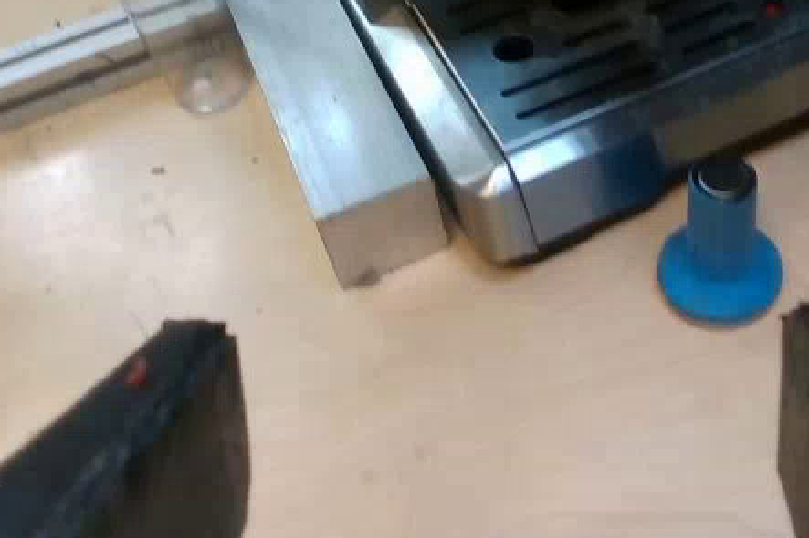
If the goal is to get the drip tray at pixel (x=590, y=28) nearer the photo's vertical midline, should I tap its left or right side? Answer: Right.
To slide the blue tamper away from the centre of the photo, which side of it should I push, right or left? Answer: Left.
